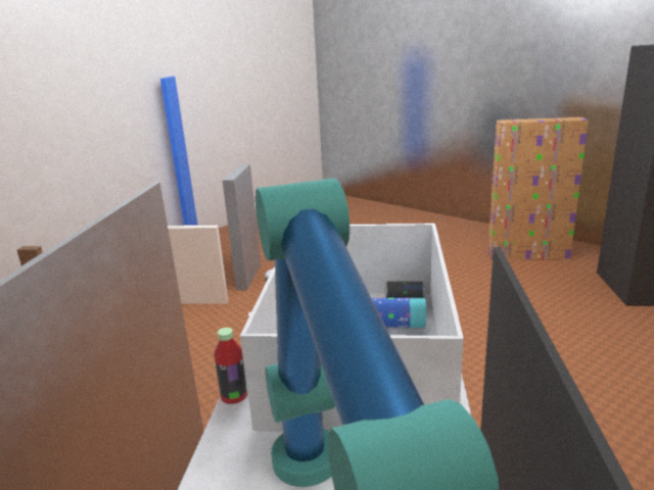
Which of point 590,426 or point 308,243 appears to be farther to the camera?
point 590,426

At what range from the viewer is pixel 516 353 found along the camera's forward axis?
1.311m

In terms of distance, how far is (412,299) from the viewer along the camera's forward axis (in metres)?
1.345

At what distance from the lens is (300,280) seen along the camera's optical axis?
0.550m

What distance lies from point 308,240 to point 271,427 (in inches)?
23.01

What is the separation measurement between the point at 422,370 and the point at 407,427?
571 millimetres

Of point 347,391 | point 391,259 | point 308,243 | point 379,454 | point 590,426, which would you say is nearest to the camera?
point 379,454

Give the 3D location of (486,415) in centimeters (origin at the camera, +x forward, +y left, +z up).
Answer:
(171.5, -52.8, -56.5)

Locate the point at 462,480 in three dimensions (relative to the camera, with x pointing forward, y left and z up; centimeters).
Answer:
(36.4, -9.5, -16.5)

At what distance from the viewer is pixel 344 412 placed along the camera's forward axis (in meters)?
0.431

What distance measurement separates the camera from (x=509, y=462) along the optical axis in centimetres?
140.2

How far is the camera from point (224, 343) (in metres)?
1.076

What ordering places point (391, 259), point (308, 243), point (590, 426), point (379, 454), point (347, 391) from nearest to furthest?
point (379, 454) < point (347, 391) < point (308, 243) < point (590, 426) < point (391, 259)

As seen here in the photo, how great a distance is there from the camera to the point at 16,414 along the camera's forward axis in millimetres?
980

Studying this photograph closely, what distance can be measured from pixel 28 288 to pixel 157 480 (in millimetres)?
846

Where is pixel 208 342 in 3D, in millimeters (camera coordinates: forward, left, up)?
(2809, 639, -528)

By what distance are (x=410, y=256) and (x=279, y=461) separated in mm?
754

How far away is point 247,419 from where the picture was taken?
106.8cm

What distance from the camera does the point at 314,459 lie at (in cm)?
90.8

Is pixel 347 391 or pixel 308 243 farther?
pixel 308 243

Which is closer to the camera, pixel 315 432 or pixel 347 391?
pixel 347 391

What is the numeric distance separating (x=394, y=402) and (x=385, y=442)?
0.045 meters

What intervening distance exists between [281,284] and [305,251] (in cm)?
14.8
